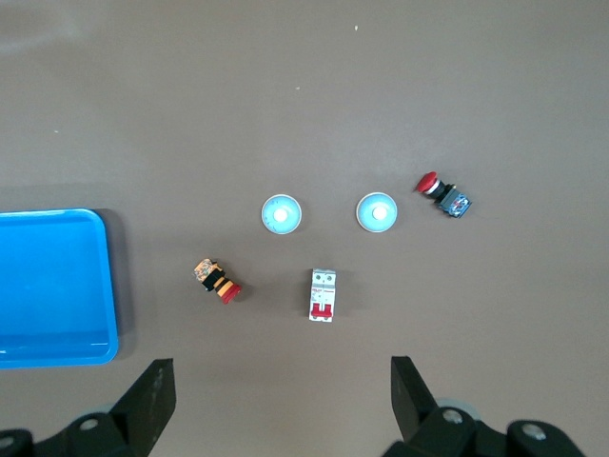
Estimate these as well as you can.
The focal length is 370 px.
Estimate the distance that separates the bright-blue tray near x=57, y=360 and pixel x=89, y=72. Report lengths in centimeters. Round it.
approx. 48 centimeters
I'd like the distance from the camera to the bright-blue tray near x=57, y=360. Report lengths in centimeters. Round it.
approx. 62 centimeters
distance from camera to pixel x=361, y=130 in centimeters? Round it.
approx. 58 centimeters
